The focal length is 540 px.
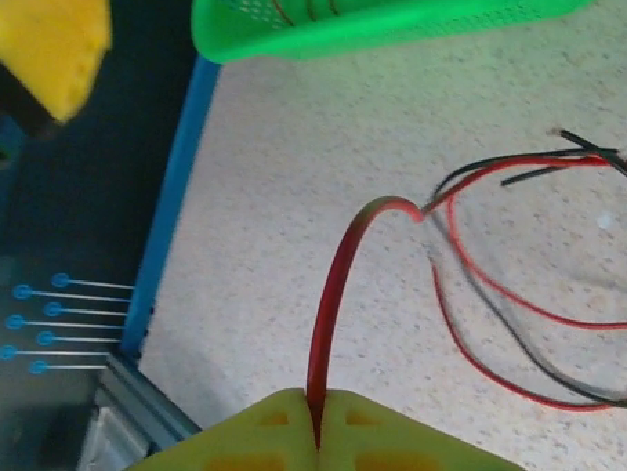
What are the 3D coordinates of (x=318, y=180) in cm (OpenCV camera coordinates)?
(0.4, -4.9, 48.3)

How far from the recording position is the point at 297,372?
462mm

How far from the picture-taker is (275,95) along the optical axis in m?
0.548

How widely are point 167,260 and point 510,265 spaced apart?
1.391 ft

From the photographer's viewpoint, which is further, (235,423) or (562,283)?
(562,283)

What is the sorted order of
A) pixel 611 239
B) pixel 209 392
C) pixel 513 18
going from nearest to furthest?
pixel 611 239 → pixel 513 18 → pixel 209 392

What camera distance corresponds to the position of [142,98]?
661mm

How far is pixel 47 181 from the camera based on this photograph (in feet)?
1.998

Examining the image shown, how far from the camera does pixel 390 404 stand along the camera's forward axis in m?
0.391

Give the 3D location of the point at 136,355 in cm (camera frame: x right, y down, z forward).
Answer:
(-22.4, 15.1, 68.3)

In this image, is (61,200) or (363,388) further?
(61,200)

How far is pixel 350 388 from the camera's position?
420 mm

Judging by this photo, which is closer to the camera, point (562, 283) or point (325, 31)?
point (562, 283)

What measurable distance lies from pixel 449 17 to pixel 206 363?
404mm

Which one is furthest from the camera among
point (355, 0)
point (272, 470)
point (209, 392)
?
point (209, 392)

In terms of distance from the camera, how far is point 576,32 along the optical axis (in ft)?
1.110

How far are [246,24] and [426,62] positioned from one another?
0.622 feet

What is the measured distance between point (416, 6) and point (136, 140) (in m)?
0.457

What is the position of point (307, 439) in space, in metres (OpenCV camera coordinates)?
(-0.001, 0.028, 0.074)

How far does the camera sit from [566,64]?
1.114ft

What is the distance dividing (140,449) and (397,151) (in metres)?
0.448

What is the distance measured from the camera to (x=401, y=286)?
0.402 meters

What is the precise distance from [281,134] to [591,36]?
28.7 centimetres
